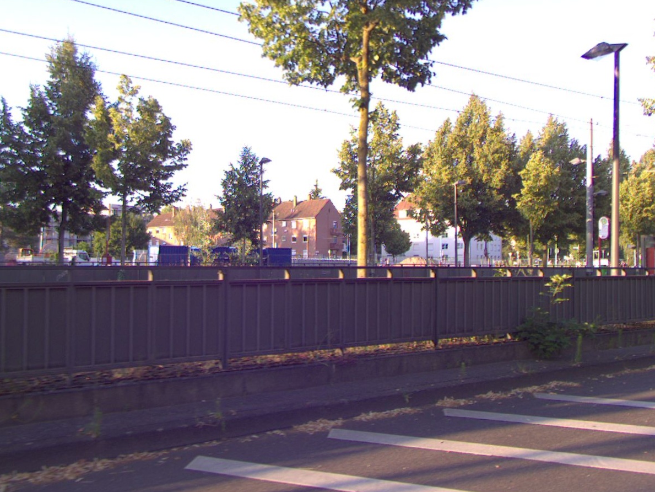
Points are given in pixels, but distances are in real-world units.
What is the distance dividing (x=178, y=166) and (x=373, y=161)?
312 inches

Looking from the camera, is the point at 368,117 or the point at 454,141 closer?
the point at 368,117

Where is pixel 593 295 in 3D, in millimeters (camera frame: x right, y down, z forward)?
(4087, 740, 8962)

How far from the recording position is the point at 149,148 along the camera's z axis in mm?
15838

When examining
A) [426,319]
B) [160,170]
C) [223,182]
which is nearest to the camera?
[426,319]

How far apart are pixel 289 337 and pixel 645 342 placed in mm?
6133

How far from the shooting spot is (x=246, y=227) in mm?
31092

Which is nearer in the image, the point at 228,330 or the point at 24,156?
the point at 228,330

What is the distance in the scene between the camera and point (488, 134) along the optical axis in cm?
4104

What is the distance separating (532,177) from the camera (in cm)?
2886

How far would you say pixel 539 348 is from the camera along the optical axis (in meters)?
7.63

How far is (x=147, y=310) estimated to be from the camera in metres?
4.68

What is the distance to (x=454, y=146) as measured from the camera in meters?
41.8

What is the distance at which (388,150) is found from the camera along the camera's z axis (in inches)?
808

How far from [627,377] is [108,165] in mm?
13957

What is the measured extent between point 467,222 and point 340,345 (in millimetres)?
39347

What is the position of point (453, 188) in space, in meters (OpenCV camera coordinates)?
(9.12, -4.03, 41.41)

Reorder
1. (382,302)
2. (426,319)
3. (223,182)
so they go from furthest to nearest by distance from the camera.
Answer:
(223,182) → (426,319) → (382,302)

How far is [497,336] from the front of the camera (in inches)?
296

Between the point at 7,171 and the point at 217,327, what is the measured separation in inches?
918

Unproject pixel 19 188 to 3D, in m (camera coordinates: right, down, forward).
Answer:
(-14.54, -2.62, 24.18)

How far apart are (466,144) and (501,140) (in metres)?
2.43

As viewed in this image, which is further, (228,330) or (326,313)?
(326,313)
